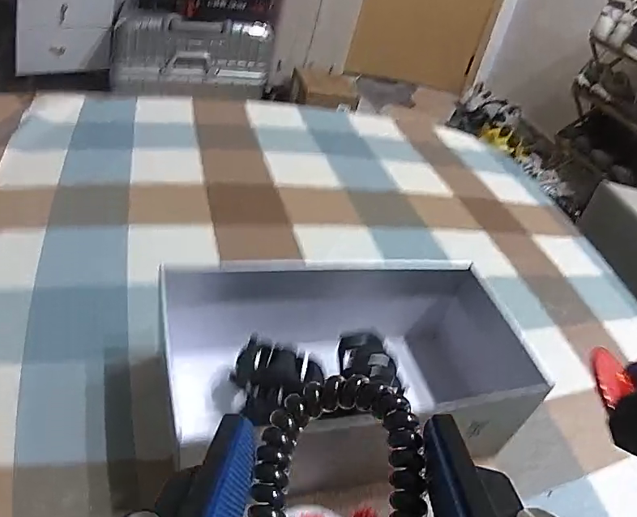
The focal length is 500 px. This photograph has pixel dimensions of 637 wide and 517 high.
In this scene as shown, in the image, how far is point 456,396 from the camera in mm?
281

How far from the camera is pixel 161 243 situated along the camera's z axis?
341mm

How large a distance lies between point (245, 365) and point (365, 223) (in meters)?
0.22

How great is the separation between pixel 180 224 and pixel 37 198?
0.12m

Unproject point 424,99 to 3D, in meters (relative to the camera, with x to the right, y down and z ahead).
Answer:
(0.492, -0.761, 2.251)

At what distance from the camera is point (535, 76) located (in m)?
2.11

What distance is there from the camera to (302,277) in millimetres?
258

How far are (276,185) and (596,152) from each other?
1484mm

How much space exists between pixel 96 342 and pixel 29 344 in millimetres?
41

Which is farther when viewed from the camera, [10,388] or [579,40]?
[579,40]

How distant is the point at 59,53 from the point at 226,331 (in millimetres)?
1575

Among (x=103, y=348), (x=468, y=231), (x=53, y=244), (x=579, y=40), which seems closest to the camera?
(x=103, y=348)

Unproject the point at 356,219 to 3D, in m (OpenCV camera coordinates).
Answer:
(0.032, -0.033, 0.423)

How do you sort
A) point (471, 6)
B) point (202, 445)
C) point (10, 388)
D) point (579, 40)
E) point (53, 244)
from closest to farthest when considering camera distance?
point (202, 445)
point (10, 388)
point (53, 244)
point (579, 40)
point (471, 6)

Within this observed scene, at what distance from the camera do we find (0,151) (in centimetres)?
39.0

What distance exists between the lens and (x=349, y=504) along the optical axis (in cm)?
21.9

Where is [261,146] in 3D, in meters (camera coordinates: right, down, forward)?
(-0.058, -0.113, 0.493)

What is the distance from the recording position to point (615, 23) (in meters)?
1.33

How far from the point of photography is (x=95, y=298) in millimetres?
286

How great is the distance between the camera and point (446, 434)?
0.10 m

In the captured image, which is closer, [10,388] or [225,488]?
[225,488]

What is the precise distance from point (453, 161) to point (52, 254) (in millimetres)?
453

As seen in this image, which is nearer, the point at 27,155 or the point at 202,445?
the point at 202,445
